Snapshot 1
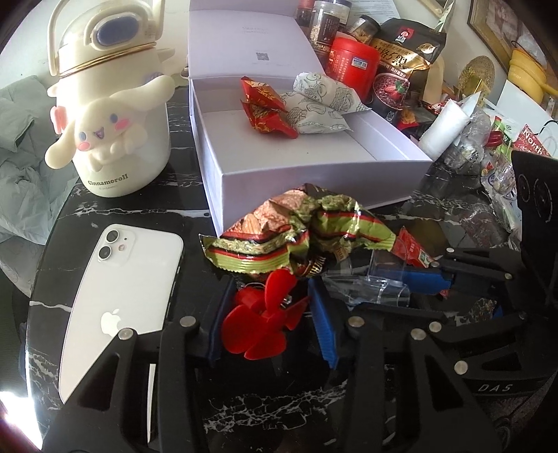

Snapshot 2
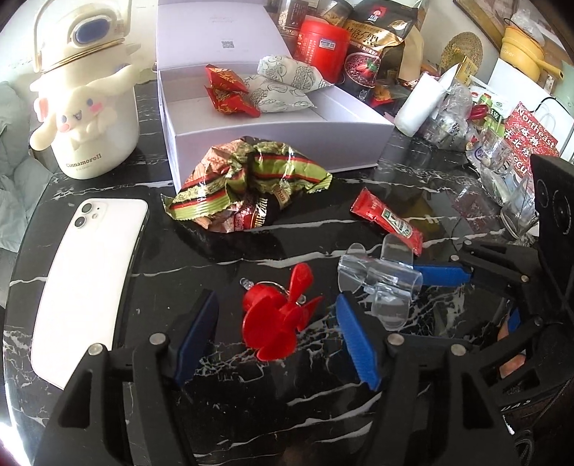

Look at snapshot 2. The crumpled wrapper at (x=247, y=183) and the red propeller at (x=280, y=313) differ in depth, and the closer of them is the red propeller.
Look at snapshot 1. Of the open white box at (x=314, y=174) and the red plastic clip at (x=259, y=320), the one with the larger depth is the open white box.
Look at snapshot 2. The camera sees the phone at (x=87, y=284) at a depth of 0.098 meters.
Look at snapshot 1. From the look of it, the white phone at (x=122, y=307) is 0.098 meters from the camera.
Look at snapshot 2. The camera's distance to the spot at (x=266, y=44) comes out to 0.289 meters.
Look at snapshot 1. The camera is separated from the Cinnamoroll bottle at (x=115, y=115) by 0.088 meters.
